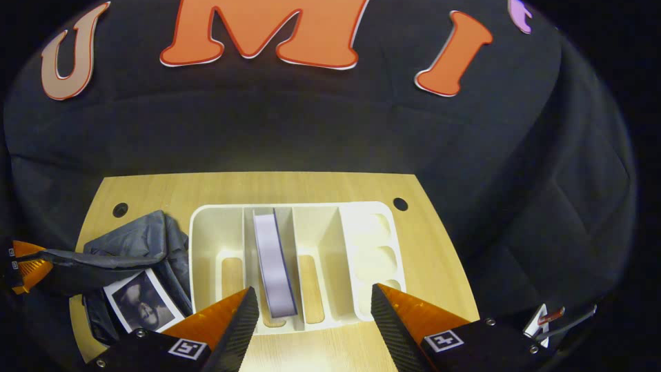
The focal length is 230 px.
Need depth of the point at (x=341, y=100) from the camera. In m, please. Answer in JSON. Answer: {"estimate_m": 0.461}
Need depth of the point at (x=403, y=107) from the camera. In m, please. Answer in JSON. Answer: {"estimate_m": 0.512}
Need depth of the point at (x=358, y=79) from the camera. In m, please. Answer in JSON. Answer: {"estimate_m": 0.415}
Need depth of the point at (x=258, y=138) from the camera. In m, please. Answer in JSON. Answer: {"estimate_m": 0.516}
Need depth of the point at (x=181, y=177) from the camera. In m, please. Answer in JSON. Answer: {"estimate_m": 0.562}
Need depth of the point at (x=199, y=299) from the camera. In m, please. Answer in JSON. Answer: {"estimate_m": 0.268}
